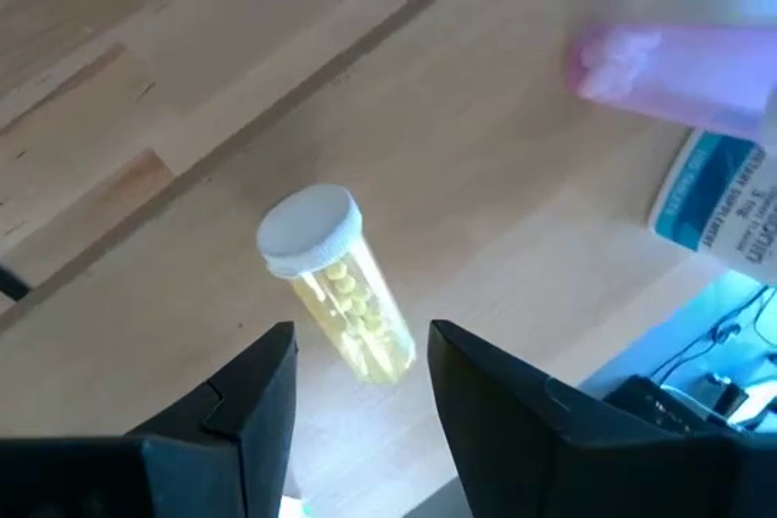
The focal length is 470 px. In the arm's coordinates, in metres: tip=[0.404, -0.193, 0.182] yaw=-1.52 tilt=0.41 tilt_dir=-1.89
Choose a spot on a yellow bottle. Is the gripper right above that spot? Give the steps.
Yellow bottle: pixel (338, 284)
Spot straight below the gripper: (219, 143)
Gap right in the picture ≈ -0.004 m
Gap up in the picture ≈ 0.010 m, after correcting for the viewing angle (in raw pixels, the point is below the landing spot)
Picture right, in the arm's axes = (cos(yaw), sin(yaw)) = (cos(-1.52), sin(-1.52)) = (0.051, -0.999)
Picture up, in the arm's axes = (-sin(yaw), cos(yaw)) = (0.999, 0.051)
Move = gap right × picture right + gap up × picture up = -0.004 × (0.051, -0.999) + 0.010 × (0.999, 0.051) = (0.010, 0.005) m
Goal = tip + move = (0.404, -0.193) + (0.010, 0.005) = (0.414, -0.188) m
Length of the move = √(0.010² + 0.005²) = 0.011 m
Lined up (within 0.02 m)? 0.011 < 0.02, so yes
